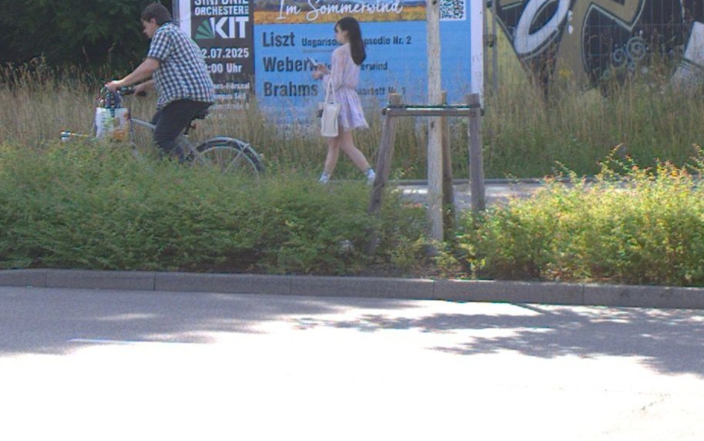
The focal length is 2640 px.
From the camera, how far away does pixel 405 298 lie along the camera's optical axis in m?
17.5

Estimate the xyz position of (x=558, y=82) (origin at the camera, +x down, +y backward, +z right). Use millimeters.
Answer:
(-1373, -26663, 2073)

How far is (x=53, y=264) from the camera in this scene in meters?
18.7

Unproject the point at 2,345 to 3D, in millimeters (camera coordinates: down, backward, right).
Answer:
(688, -14639, -1940)

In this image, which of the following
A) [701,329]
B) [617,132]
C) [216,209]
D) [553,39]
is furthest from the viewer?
[553,39]

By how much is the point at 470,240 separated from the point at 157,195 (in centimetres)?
223

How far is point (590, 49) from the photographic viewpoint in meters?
28.3

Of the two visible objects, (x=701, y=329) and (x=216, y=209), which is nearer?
(x=701, y=329)

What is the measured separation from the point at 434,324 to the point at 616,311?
1411 mm

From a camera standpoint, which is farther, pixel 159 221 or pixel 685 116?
pixel 685 116

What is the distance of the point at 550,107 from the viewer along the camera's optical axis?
85.9 ft

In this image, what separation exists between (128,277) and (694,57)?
1129 cm

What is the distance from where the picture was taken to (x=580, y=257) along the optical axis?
1746cm

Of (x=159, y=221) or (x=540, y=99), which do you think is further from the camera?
(x=540, y=99)

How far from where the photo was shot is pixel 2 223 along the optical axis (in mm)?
18825

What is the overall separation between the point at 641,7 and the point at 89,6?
408 inches

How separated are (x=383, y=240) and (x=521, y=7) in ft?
32.9

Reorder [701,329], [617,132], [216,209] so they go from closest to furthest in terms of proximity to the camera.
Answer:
[701,329]
[216,209]
[617,132]

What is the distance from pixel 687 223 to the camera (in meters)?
17.1

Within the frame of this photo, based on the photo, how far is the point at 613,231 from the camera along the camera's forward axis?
17.4 meters

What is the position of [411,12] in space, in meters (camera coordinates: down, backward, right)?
(-2.14, -27.50, 0.62)

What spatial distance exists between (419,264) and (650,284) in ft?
5.49

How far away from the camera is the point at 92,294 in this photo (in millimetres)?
17677
